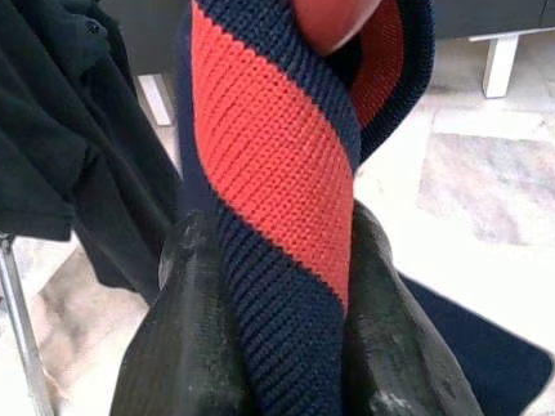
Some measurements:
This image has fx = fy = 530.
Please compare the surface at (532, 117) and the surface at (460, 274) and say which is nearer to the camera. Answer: Going with the surface at (460, 274).
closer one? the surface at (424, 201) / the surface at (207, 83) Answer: That would be the surface at (207, 83).
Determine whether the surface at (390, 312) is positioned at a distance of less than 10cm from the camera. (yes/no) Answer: yes
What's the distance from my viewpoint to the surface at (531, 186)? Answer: Estimated at 98.8cm.
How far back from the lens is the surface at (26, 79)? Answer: It's 41.9cm away.
